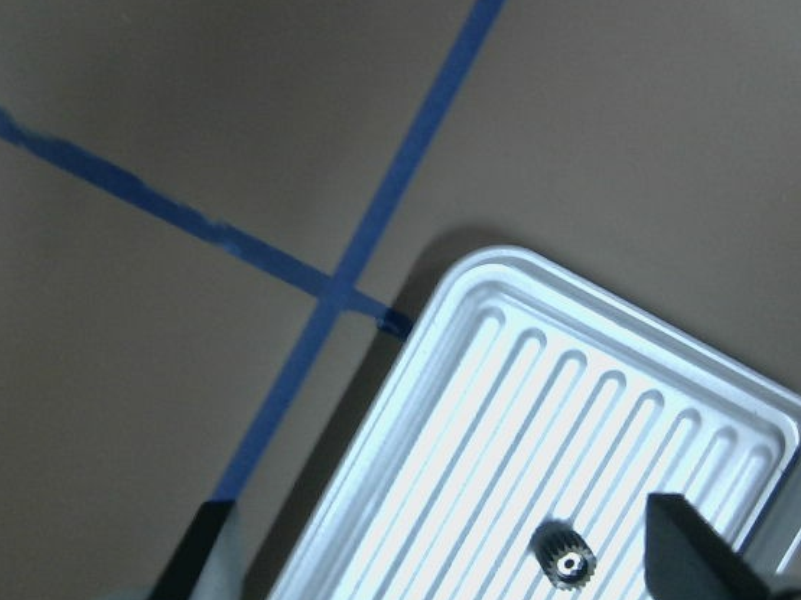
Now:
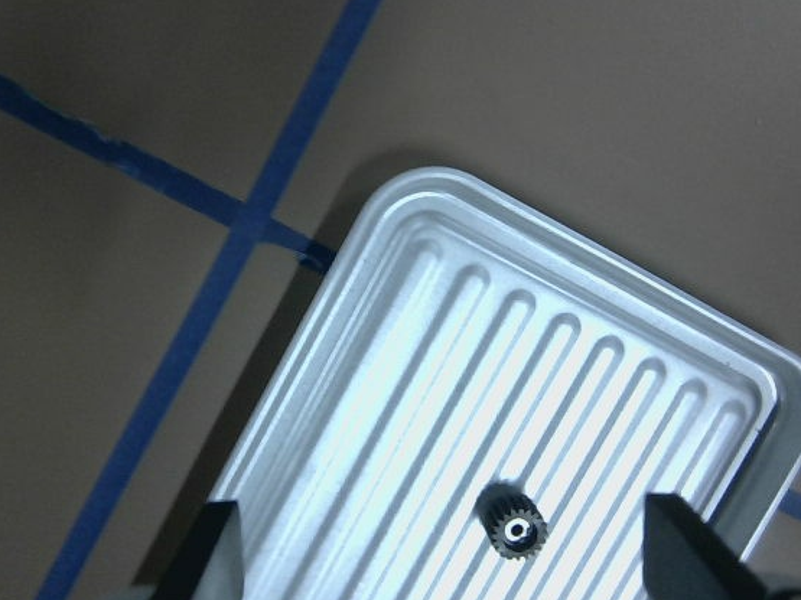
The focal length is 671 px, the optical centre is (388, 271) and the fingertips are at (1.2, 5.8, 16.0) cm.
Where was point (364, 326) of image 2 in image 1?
[435, 383]
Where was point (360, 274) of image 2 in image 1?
[431, 338]
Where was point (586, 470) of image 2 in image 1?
[629, 509]
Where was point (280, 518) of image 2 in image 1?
[358, 554]
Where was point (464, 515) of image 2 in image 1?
[520, 550]
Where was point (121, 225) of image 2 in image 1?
[225, 297]
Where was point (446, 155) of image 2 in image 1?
[511, 234]
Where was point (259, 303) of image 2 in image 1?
[342, 363]
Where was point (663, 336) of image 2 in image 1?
[699, 389]
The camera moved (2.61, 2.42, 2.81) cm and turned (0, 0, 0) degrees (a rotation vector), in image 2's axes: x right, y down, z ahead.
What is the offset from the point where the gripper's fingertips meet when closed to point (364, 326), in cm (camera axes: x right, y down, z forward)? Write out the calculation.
Same point in image 1: (435, 383)
Lens distortion: small
With the camera's turn undone = (435, 383) rotated by (0, 0, 0) degrees = (435, 383)
Shift in x = 435 − 364 = 71 px
Pixels from centre = 435 − 388 = 47 px
Depth = (focal length × move right − pixels from centre × move ahead) / shift = (671 × 2.61 − 47 × 2.81) / 71 = (1751.31 − 132.07) / 71 = 1619.24 / 71 = 22.8 cm
Right of the camera = (x − centre x) × depth / focal length = (364 − 388) × 22.8 / 671 = -0.8 cm
Down from the camera = (y − centre y) × depth / focal length = (326 − 271) × 22.8 / 671 = 1.9 cm
From the fingertips = (right, down, depth) − fingertips = (-0.8, 1.9, 22.8) − (1.2, 5.8, 16.0) = (-2.0, -3.9, 6.8) cm
Between the fingers? no
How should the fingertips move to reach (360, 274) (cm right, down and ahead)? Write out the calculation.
Same point in image 1: (431, 338)
Lens distortion: small
With the camera's turn undone = (431, 338) rotated by (0, 0, 0) degrees = (431, 338)
Shift in x = 431 − 360 = 71 px
Pixels from centre = 431 − 388 = 43 px
Depth = (focal length × move right − pixels from centre × move ahead) / shift = (671 × 2.61 − 43 × 2.81) / 71 = (1751.31 − 120.83) / 71 = 1630.48 / 71 = 23.0 cm
Right of the camera = (x − centre x) × depth / focal length = (360 − 388) × 23.0 / 671 = -1.0 cm
Down from the camera = (y − centre y) × depth / focal length = (274 − 271) × 23.0 / 671 = 0.1 cm
From the fingertips = (right, down, depth) − fingertips = (-1.0, 0.1, 23.0) − (1.2, 5.8, 16.0) = (-2.2, -5.7, 7.0) cm
Between the fingers? no
